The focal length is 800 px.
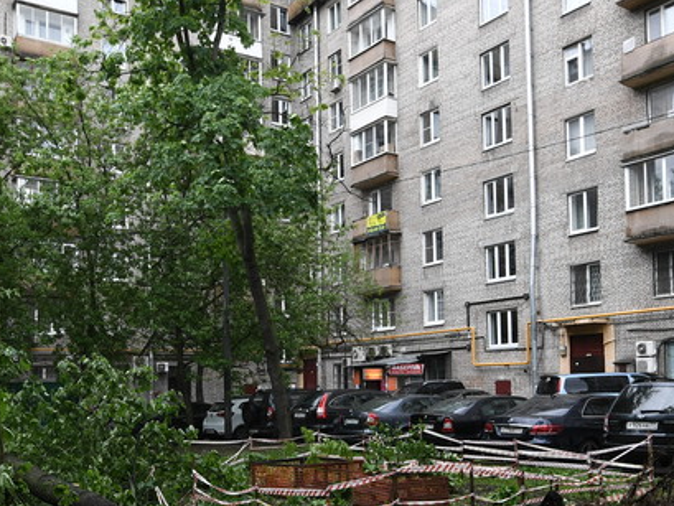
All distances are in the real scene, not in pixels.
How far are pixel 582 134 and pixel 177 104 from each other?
62.3 feet

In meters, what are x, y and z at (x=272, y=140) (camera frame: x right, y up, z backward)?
(-1.27, 2.08, -15.73)

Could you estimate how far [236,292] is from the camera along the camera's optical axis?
23690 millimetres

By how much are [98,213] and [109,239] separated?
4.46 feet

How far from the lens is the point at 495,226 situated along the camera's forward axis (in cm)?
3306

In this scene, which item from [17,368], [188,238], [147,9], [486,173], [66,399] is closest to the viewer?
[17,368]

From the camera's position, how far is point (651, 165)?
27526 mm

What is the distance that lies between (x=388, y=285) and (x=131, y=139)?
17703 mm

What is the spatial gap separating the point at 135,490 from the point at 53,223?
37.5ft

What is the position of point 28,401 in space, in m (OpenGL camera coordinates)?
(-3.39, -1.63, -8.50)

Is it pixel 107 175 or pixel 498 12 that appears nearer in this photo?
pixel 107 175

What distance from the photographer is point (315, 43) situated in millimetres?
45389

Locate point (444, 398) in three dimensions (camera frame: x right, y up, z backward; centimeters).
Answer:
(293, -406, -2191)

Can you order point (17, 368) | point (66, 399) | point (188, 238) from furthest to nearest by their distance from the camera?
point (188, 238) → point (66, 399) → point (17, 368)

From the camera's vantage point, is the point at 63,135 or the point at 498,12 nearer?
the point at 63,135

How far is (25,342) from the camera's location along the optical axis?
15.8m

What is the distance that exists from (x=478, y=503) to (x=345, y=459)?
6.14 feet

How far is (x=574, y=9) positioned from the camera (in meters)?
31.3

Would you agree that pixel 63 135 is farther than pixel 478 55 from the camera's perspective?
No

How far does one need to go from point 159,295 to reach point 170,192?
12.5ft

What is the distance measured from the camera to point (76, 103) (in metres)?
18.7

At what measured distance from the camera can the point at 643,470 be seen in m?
5.37

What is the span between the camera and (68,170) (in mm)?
17800
